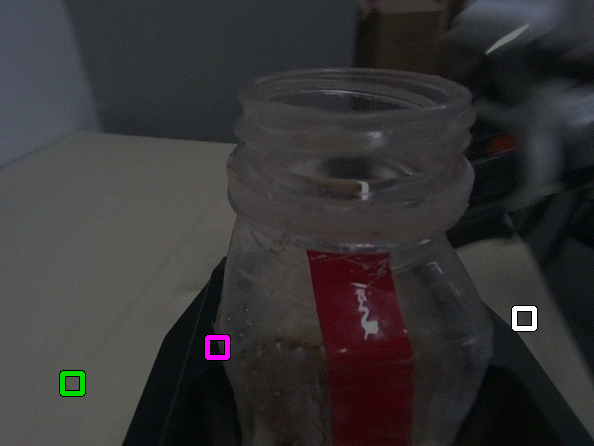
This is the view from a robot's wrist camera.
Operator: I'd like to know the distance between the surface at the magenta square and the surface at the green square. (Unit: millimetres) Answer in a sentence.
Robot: They're about 284 millimeters apart.
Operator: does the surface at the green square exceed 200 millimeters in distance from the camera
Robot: yes
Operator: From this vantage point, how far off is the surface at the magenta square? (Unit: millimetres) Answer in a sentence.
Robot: I'd say 62 millimeters.
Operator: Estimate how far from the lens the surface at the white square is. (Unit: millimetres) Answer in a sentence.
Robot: Its depth is about 328 millimeters.
